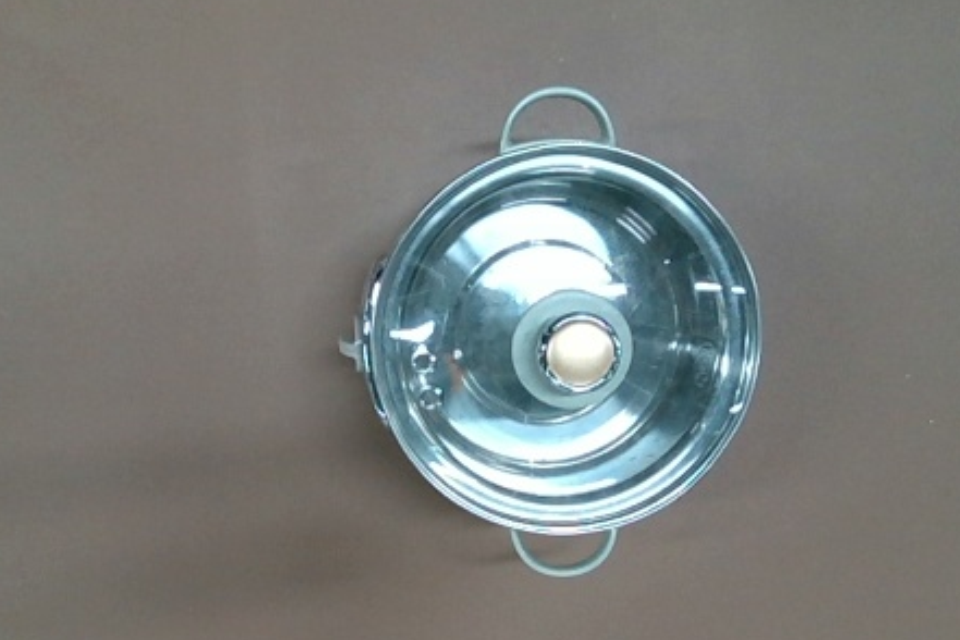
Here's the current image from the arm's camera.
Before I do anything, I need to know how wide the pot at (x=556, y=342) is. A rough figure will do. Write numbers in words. Two hundred forty-three millimetres
